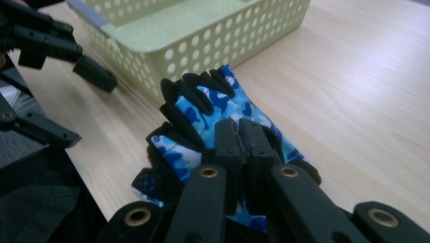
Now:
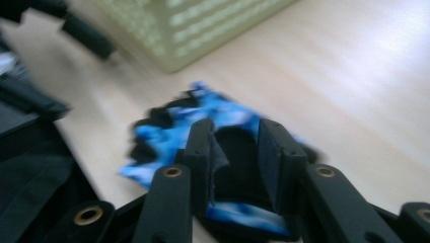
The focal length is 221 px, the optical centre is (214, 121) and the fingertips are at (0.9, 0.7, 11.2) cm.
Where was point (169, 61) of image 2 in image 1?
[163, 99]
